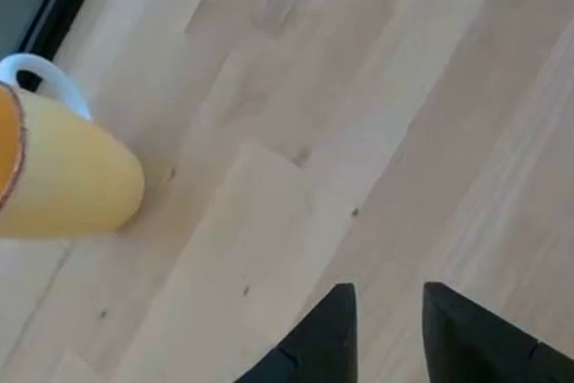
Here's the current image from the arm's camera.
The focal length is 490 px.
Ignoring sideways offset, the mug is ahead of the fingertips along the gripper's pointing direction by 14.4 cm.
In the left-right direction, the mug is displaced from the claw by 17.1 cm left.
